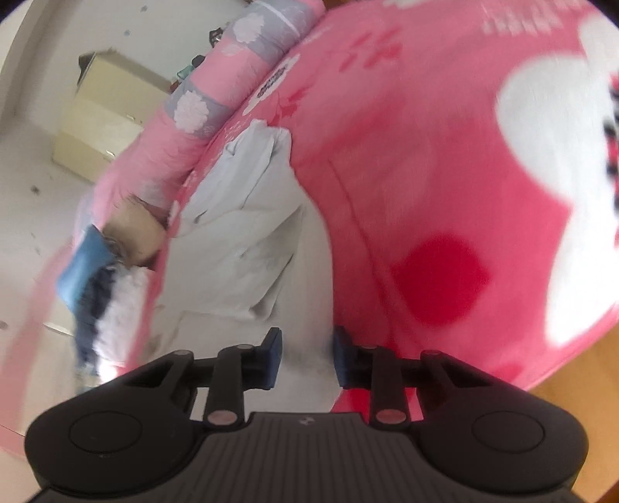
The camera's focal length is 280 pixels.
The surface at (186,308) — depth? A rough figure will do. -> 346 mm
The surface at (398,260) — depth? A rough figure will do. -> 152 mm
The surface at (286,454) — depth? A rough figure will do. -> 47 mm
The surface at (390,65) — depth? A rough figure will do. -> 242 mm
The surface at (207,97) — depth? A rough figure will do. -> 734 mm
The surface at (173,131) — depth? A rough figure will do. -> 758 mm
